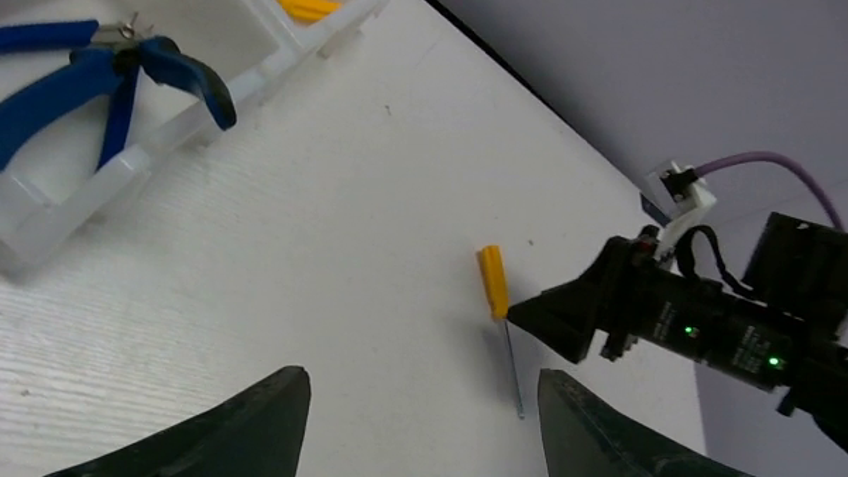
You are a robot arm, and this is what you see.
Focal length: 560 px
Were the handle at (58, 34) exchanged with an item placed at the very middle of the picture, in which direction, right or left, would the handle at (58, 34) be carried? Right
Drawing a vertical divider line midway between the handle at (58, 34) and the screwdriver at (490, 256), which side of it is the handle at (58, 34) on, left or right? Left
Hooking the white divided tray at (223, 20) and towing it rightward across the picture would take it which way, away from the centre or toward the centre? Toward the centre
Splitting the image down the middle and listing items per half, on which half's list, left or right, does the blue pliers at (107, 58) not appear? Right
In the camera's view, which way, right or left, should the blue pliers at (107, 58) be pushed to move it away from the gripper? Left
With only the camera's flash as light, would the screwdriver at (490, 256) receive less flash light than the blue pliers at (107, 58)? Yes
